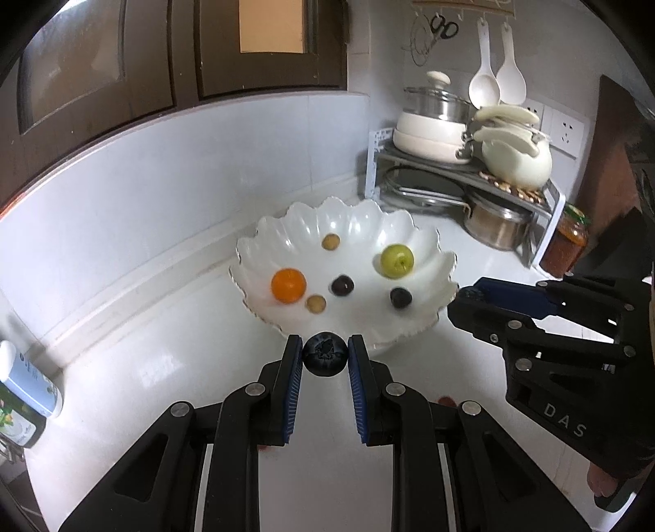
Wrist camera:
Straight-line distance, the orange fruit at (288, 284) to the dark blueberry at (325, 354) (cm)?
19.7 centimeters or so.
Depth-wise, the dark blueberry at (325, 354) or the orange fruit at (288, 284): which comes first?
The dark blueberry.
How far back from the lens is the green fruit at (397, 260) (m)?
About 0.326 meters from the camera.
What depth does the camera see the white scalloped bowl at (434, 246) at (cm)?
Roughly 33.1 centimeters from the viewpoint.
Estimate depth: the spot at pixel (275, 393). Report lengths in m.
0.078 meters.
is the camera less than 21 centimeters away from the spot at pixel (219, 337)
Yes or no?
no
